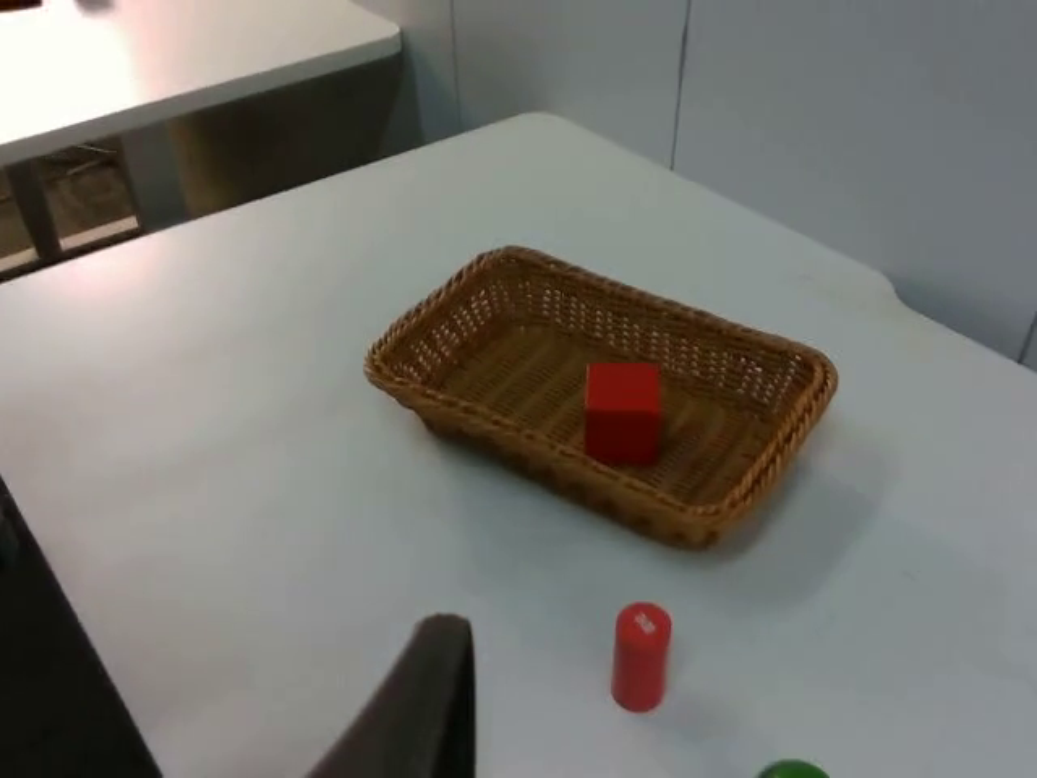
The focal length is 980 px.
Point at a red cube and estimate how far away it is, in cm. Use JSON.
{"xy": [624, 393], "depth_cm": 65.4}
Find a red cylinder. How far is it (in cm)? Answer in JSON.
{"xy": [642, 623], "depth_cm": 50.6}
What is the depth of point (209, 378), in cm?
77.4
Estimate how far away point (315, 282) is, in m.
0.879
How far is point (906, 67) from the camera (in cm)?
79.6
